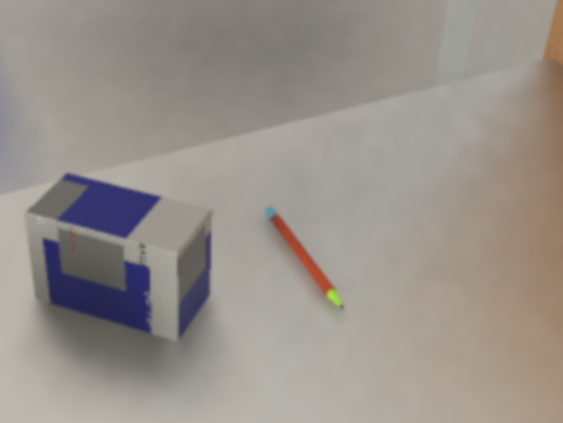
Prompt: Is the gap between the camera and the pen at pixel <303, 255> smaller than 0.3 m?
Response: no

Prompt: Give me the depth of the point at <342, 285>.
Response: Maybe 0.755 m.

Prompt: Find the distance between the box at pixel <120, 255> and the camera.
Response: Roughly 0.662 m from the viewpoint.

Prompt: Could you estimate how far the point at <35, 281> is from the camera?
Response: Close to 0.707 m.

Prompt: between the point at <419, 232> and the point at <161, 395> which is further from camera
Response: The farther one is the point at <419, 232>.

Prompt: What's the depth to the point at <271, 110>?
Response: Depth: 2.491 m.

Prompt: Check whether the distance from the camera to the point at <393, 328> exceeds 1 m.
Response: no

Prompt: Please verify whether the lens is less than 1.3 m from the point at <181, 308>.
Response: yes

